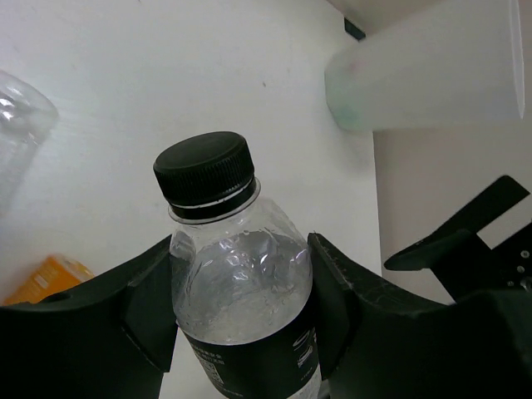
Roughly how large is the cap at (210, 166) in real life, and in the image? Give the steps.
Physical size ≈ 3.1 cm
Endpoints: (160, 188), (249, 151)
Size in the image = √((249 - 160)² + (188 - 151)²) = 96 px
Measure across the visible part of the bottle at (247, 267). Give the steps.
Physical size ≈ 4.9 cm
Endpoints: (173, 278), (308, 259)
Size in the image = √((308 - 173)² + (278 - 259)²) = 136 px
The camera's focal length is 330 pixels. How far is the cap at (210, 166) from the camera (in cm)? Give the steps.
Depth = focal length · physical size / size in the image = 330 · 3.1 / 96 = 10.7 cm
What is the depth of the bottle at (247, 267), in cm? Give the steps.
Depth = focal length · physical size / size in the image = 330 · 4.9 / 136 = 11.9 cm
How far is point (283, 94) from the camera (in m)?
0.517
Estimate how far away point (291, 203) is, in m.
0.525
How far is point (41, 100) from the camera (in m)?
0.274
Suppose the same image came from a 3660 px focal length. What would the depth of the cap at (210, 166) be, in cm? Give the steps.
Depth = focal length · physical size / size in the image = 3660 · 3.1 / 96 = 118.2 cm
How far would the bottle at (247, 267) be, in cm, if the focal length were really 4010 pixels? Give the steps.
Depth = focal length · physical size / size in the image = 4010 · 4.9 / 136 = 144.5 cm
